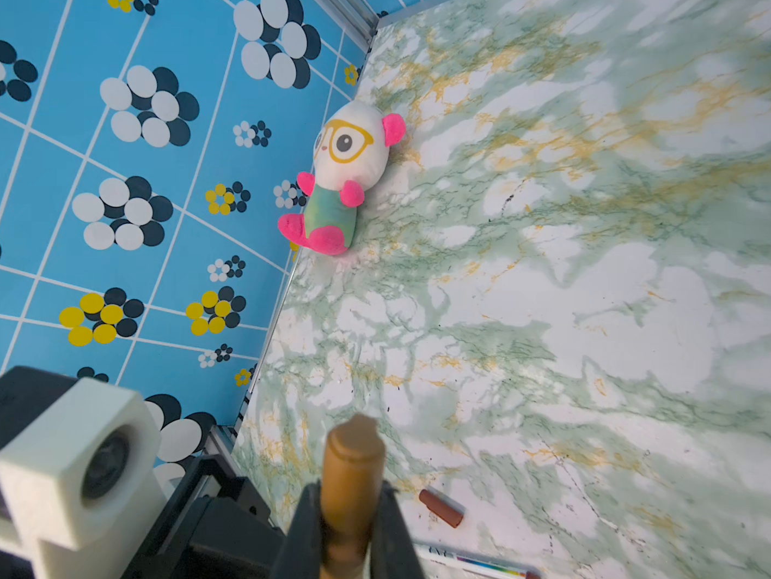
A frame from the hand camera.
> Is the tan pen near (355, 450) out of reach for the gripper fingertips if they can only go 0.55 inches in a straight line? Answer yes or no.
yes
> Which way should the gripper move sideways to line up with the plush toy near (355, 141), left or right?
right
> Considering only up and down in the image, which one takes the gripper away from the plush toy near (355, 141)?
down
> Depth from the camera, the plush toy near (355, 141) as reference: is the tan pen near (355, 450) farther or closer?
closer
